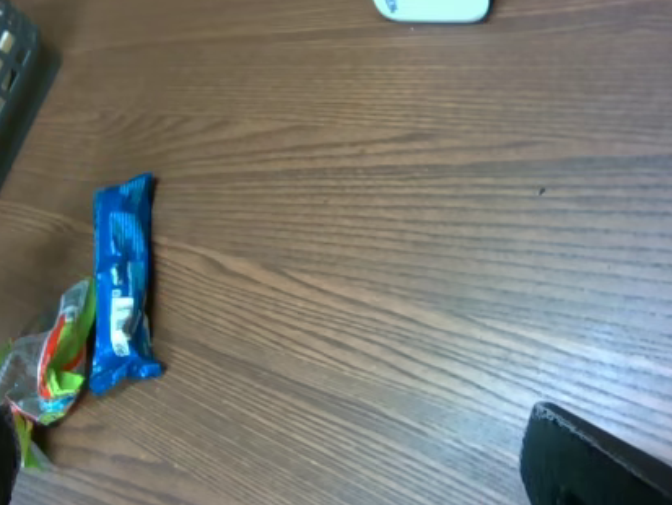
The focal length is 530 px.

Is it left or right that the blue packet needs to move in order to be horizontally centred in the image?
right
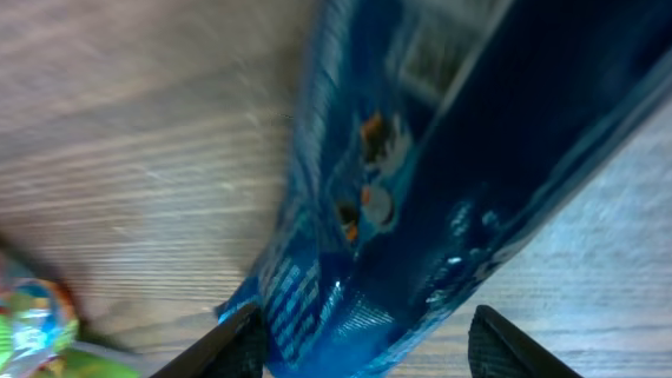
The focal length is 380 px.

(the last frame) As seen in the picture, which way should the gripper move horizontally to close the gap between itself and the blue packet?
right
